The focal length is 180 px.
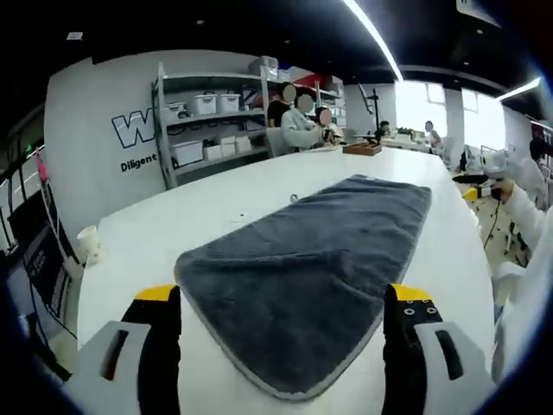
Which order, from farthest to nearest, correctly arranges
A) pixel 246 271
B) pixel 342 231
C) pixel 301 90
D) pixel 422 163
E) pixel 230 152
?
pixel 230 152 → pixel 301 90 → pixel 422 163 → pixel 342 231 → pixel 246 271

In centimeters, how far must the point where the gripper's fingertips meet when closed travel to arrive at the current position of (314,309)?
10.9

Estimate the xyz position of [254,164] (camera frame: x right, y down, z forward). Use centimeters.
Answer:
(-16.3, -27.6, 114.7)

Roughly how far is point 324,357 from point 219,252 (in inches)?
10.08

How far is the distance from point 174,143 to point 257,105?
5.499 feet

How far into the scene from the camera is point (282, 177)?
0.778 meters

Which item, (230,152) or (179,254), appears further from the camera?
(230,152)

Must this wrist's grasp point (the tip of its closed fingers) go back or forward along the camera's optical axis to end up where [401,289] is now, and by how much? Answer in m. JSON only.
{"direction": "back", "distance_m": 0.040}

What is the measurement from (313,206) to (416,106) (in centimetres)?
639.3

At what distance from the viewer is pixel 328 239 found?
329mm

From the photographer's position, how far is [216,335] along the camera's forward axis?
16.7cm

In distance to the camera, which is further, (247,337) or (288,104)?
(288,104)

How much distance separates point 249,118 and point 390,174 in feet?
9.181

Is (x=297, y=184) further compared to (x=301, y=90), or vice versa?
(x=301, y=90)

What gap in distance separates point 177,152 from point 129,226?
1.743 m

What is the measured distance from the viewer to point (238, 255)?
0.308 meters

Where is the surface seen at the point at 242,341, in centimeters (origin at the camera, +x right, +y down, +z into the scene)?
(-4.1, 14.7, 15.9)

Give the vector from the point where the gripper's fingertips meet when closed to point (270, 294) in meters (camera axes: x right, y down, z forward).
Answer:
(-0.009, 0.064, 0.099)

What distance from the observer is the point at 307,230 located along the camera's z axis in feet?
1.191

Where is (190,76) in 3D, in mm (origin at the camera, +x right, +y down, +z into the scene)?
(-1016, -1491, 1497)

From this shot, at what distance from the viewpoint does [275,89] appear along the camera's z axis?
114.08 inches

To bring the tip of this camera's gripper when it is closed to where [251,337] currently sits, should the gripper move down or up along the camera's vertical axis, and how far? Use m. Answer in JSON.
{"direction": "down", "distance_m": 0.093}

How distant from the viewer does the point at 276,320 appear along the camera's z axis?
184 millimetres

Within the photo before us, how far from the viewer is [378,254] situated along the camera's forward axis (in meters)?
0.270

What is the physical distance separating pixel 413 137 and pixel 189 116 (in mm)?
3992

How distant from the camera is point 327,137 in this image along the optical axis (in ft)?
4.610

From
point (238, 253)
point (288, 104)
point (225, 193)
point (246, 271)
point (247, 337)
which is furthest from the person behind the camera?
point (288, 104)
